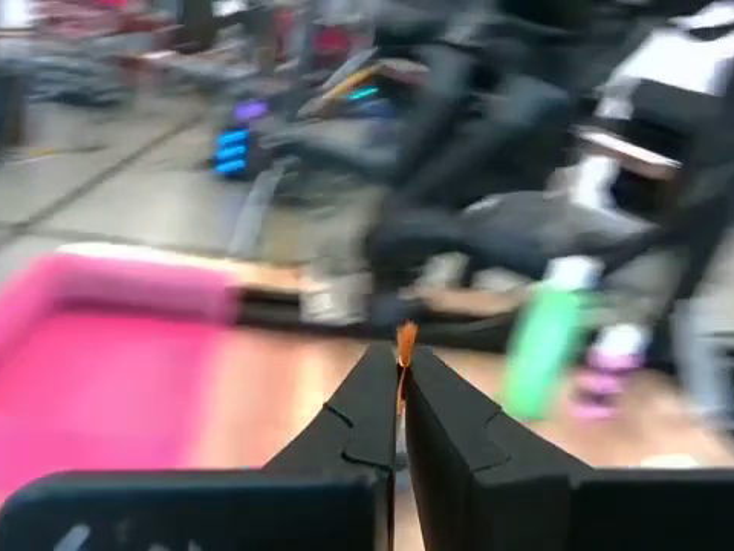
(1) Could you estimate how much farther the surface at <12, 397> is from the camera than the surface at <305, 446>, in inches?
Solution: 12.7
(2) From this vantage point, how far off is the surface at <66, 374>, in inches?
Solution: 16.6
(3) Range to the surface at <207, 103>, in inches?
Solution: 221.4
